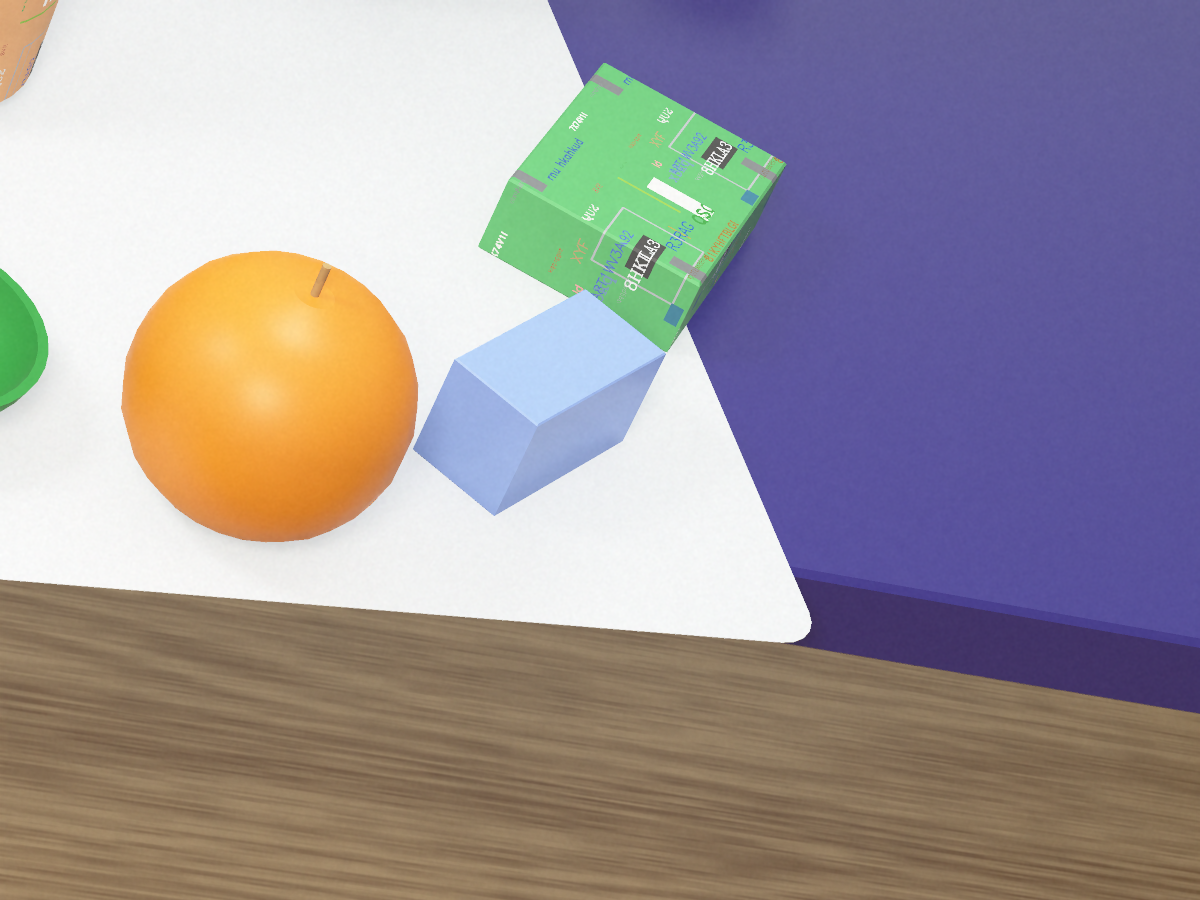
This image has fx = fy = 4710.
<question>How long would a straight line from the block @ (538,401) to the box @ (632,204) be? Round it. Write numbers in words.</question>
<answer>thirteen centimetres</answer>
<question>In three-dimensional space, how far apart are point (695,196) and point (262,113)? Round it. Write numbers in words.</question>
<answer>fourteen centimetres</answer>
<question>Measure the straight-line distance from point (850,338) to point (1049,117). Round it. Write numbers in words.</question>
<answer>eighteen centimetres</answer>
<question>Compute the norm of the vector from point (451,333) to point (879,615). Round it. Write numbers in words.</question>
<answer>fifteen centimetres</answer>
<question>For this image, determine the depth of the block @ (538,401). Round it. Write numbers in words.</question>
<answer>one hundred thirty-three centimetres</answer>
<question>the depth at point (879,615)? Round it. Write numbers in words.</question>
<answer>one hundred thirty-nine centimetres</answer>
<question>What's the depth of the box @ (632,204) in this frame? Round it. Write numbers in words.</question>
<answer>one hundred forty-three centimetres</answer>
<question>Which of point (1049,117) or point (18,619) is the shorter distance from the camera?</question>
<answer>point (1049,117)</answer>
